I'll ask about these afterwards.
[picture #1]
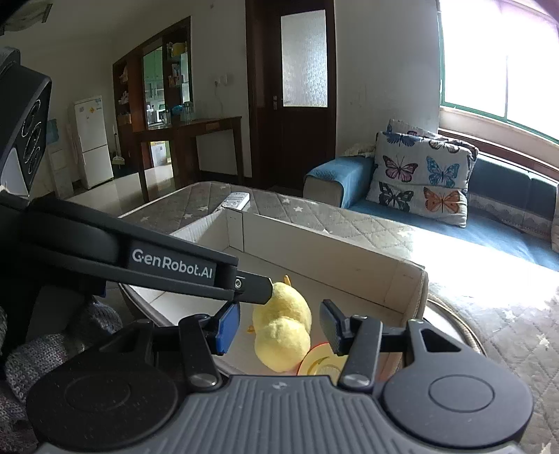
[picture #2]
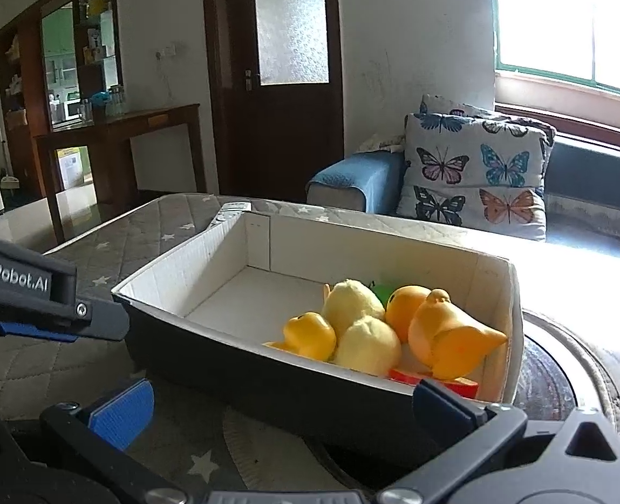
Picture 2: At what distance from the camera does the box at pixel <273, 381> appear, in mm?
225 mm.
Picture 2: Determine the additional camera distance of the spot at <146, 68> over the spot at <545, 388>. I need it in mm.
2169 mm.
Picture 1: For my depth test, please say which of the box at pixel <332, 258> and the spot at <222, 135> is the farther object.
The spot at <222, 135>.
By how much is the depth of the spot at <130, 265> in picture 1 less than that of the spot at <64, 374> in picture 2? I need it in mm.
216 mm.
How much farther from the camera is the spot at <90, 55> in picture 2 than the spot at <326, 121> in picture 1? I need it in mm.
675 mm.
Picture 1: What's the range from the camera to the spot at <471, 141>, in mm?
1522 mm.
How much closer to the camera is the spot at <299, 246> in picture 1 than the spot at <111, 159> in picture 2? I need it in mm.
2373 mm.
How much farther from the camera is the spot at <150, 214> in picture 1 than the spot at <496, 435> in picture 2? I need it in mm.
471 mm.
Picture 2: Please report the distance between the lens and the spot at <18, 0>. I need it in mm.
2688 mm.
